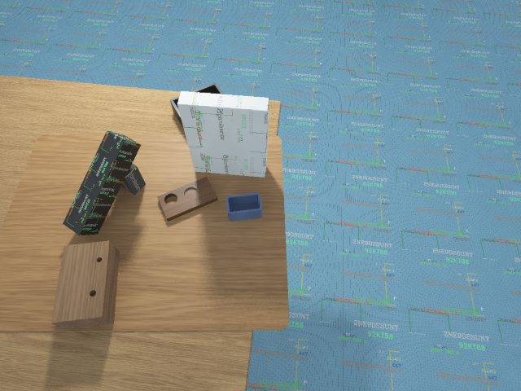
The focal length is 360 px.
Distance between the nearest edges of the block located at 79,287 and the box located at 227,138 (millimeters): 231
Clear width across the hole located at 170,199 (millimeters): 27
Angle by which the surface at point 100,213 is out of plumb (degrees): 0
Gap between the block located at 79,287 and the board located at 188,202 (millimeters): 108
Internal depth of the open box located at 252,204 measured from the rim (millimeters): 31
